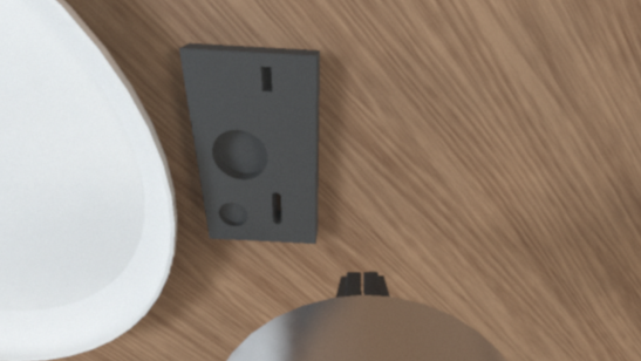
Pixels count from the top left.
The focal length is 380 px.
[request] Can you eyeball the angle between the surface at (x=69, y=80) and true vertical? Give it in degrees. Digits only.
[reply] 90
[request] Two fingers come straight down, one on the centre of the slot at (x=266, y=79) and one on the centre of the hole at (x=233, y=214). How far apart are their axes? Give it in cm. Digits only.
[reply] 7
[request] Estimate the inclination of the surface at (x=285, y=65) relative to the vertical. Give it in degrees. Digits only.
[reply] 90
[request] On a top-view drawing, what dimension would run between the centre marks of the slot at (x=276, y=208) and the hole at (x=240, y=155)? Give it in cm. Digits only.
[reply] 3
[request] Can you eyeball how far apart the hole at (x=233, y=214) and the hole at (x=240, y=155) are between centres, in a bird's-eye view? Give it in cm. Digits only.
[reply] 3
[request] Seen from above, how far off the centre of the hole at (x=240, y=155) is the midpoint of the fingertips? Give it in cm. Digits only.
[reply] 6
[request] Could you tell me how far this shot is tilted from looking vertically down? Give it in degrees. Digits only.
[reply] 30
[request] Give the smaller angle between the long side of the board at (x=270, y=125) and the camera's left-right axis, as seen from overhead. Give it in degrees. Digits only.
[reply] 89
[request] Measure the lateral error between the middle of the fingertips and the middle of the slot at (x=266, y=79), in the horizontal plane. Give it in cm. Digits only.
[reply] 7
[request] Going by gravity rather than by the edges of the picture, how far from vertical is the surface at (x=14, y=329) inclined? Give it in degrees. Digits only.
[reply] 60
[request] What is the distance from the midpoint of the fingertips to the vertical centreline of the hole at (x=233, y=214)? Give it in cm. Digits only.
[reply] 6
